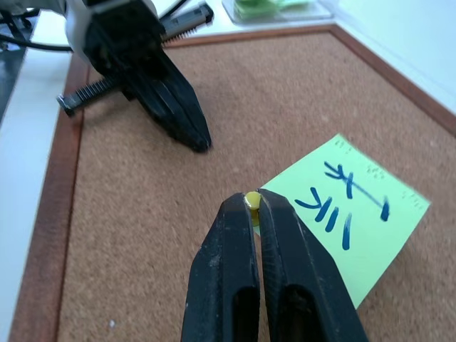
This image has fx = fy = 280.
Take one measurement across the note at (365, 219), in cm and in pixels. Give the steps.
Physical size ≈ 7.6 cm
Endpoints: (313, 151), (394, 257)
Apparent size = √((394 - 313)² + (257 - 151)²) = 133 px
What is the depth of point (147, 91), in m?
0.18
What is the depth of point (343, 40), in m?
0.30
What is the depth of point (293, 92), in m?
0.23
